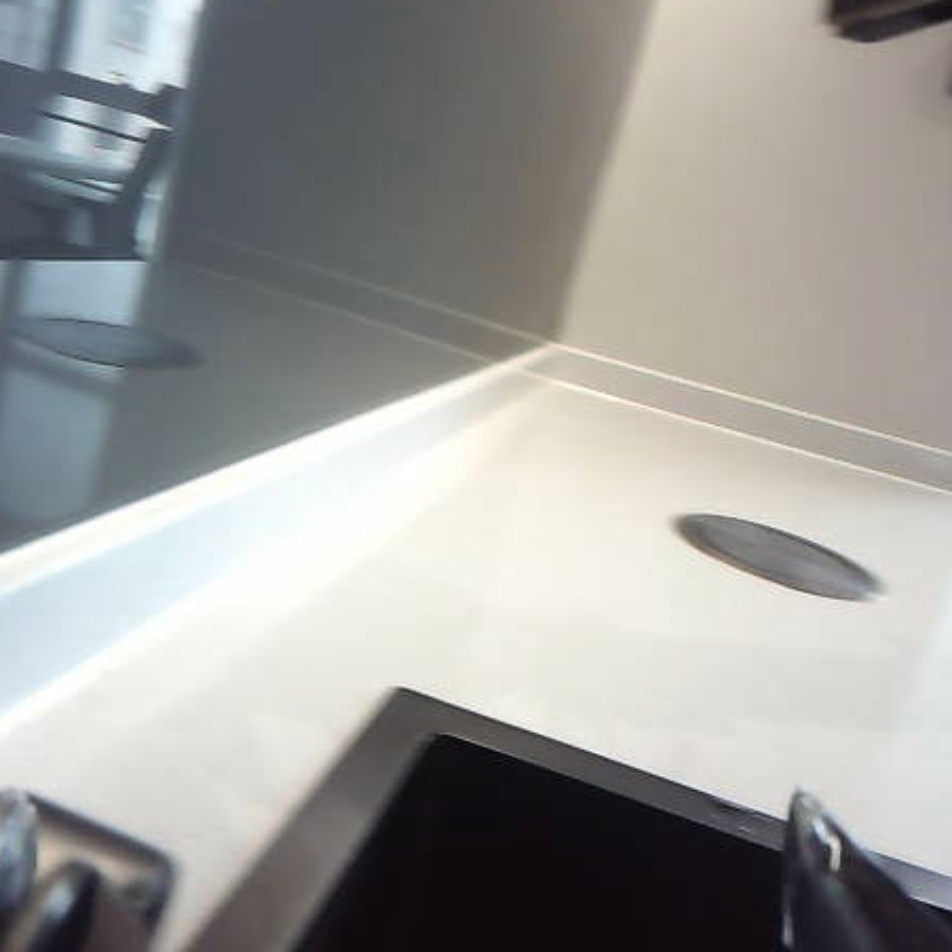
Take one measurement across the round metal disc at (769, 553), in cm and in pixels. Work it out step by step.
Physical span ≈ 16.5 cm
Edges: (676, 522), (880, 590)
Span in pixels = √((880 - 676)² + (590 - 522)²) = 215 px
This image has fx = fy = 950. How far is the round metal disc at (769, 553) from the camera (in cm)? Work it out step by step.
Depth = focal length × physical span / span in pixels = 950 × 16.5 / 215 = 72.9 cm
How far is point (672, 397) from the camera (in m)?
1.315
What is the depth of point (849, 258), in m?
1.247
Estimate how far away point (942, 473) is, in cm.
126.4
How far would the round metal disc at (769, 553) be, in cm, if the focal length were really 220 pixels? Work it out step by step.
Depth = focal length × physical span / span in pixels = 220 × 16.5 / 215 = 16.9 cm
